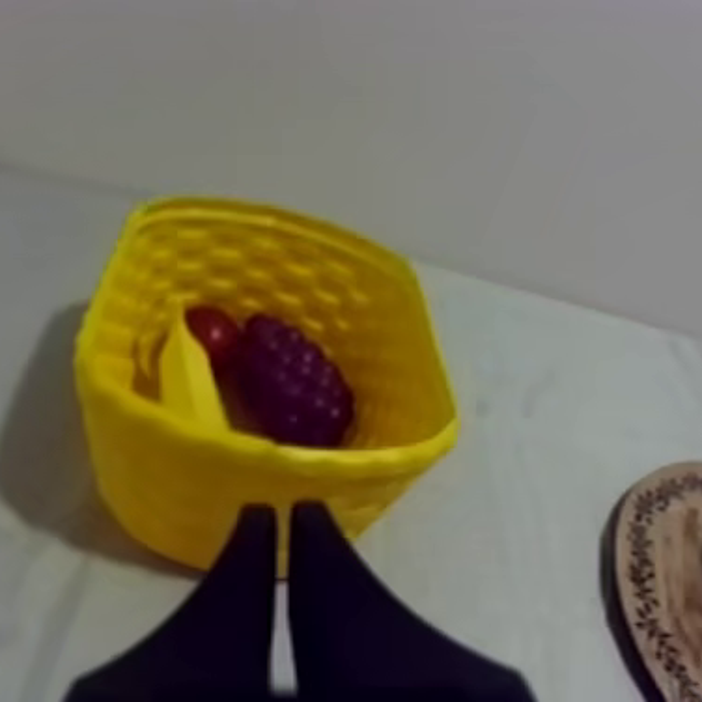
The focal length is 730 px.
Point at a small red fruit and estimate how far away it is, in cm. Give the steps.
Position in the image: (217, 333)
Edge pixels: (201, 306), (232, 359)
Apparent size = √((232 − 201)² + (359 − 306)²) = 61 px
Real size ≈ 4.3 cm
Distance from the camera = focal length × real size ÷ apparent size = 730 × 4.3 ÷ 61 = 51.5 cm
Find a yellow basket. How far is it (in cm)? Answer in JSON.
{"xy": [243, 256], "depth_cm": 50.4}
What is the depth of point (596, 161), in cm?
66.5
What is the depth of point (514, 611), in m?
0.396
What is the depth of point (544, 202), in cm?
69.9
